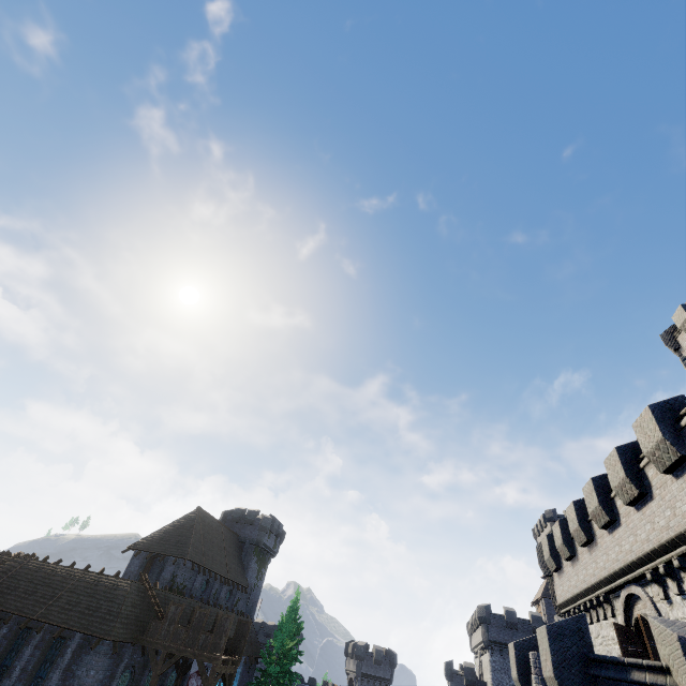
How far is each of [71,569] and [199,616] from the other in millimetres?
12146

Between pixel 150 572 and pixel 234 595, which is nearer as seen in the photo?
pixel 150 572

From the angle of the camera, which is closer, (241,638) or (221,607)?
(241,638)

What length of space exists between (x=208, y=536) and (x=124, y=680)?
15648 mm

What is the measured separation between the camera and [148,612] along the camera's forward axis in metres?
26.0

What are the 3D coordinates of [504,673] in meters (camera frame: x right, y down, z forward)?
(19.31, 39.59, 41.06)

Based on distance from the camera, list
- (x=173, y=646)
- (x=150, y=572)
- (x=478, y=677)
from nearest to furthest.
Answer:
(x=173, y=646) < (x=150, y=572) < (x=478, y=677)

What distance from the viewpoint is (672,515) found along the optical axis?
36.6 ft

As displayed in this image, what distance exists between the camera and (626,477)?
42.4 feet

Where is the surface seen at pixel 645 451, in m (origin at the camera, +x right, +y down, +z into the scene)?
(10.32, 3.71, 11.69)

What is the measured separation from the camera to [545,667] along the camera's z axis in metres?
10.8

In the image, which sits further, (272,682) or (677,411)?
(272,682)

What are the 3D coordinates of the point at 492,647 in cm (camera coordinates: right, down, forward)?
(1858, 3790, 4262)

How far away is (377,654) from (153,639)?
44.4 meters

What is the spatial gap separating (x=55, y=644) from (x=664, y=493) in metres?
35.1

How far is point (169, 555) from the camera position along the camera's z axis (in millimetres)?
33312

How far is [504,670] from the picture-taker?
4122 centimetres

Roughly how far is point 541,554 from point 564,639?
51.4ft

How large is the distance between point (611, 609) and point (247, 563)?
42.6 m

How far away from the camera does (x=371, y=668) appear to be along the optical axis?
51969 millimetres

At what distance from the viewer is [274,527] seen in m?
49.8

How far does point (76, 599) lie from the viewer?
24594 millimetres

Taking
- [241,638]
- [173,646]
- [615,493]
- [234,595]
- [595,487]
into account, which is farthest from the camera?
[234,595]
